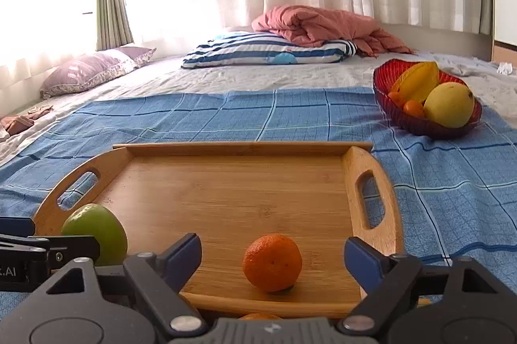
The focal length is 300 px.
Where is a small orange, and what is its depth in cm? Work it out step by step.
Position in the image: (272, 262)
Endpoints: (263, 235), (280, 291)
Span in pixels = √((280 - 263)² + (291 - 235)²) = 59 px
Actual span ≈ 4.1 cm
Distance from the camera = focal length × actual span / span in pixels = 300 × 4.1 / 59 = 20.8 cm
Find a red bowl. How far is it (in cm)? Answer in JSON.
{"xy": [426, 101], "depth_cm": 44.5}
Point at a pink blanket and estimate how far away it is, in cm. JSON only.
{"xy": [325, 26], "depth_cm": 106.2}
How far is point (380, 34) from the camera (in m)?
1.364
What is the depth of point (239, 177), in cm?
34.5
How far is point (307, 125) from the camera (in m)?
0.496
